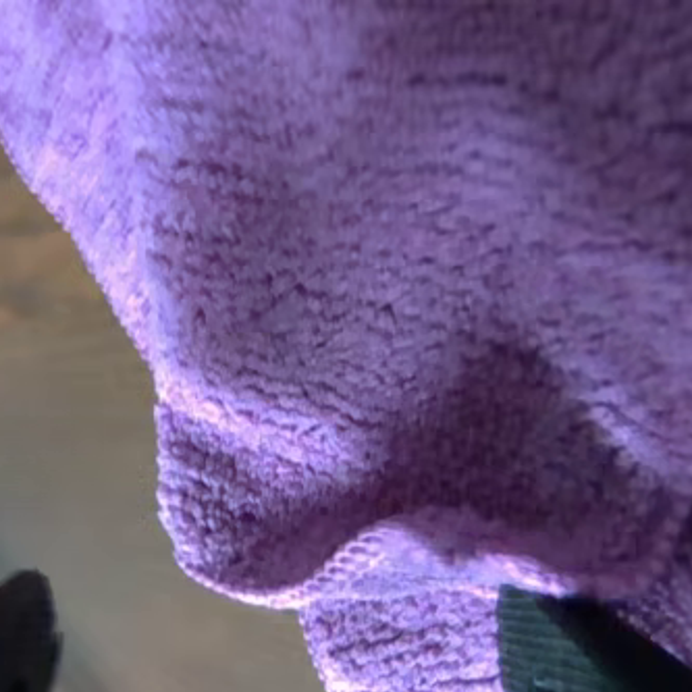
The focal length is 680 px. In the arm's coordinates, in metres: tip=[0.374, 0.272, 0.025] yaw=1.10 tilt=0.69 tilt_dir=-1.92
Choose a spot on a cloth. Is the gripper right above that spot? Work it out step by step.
Cloth: at (499, 237)
Going straight down, the gripper lands at: (329, 554)
Gap right in the picture ≈ 0.014 m
Gap up in the picture ≈ 0.051 m
Picture right, in the arm's axes = (cos(yaw), sin(yaw)) = (cos(1.10), sin(1.10)) = (0.454, 0.891)
Picture up, in the arm's axes = (-sin(yaw), cos(yaw)) = (-0.891, 0.454)
Move = gap right × picture right + gap up × picture up = 0.014 × (0.454, 0.891) + 0.051 × (-0.891, 0.454) = (-0.039, 0.036) m
Goal = tip + move = (0.374, 0.272) + (-0.039, 0.036) = (0.335, 0.308) m
Length of the move = √((-0.039)² + 0.036²) = 0.053 m
Lined up (within 0.02 m)? 0.053 ≥ 0.02, so no
